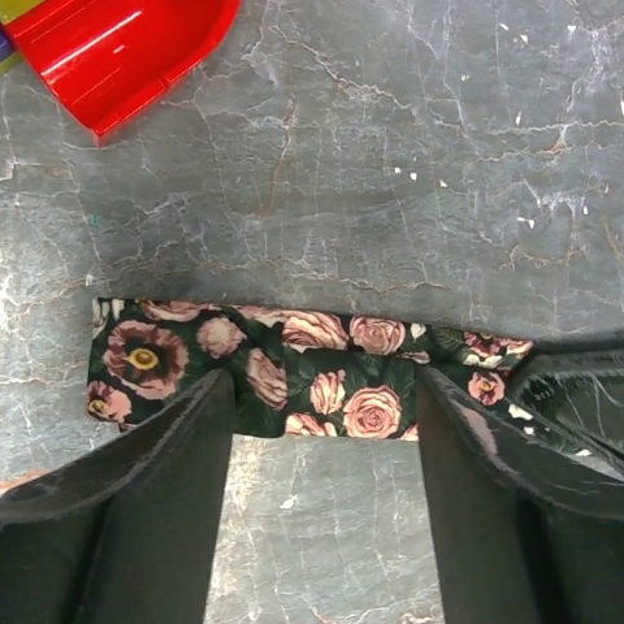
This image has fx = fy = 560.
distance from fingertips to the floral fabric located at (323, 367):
2 inches
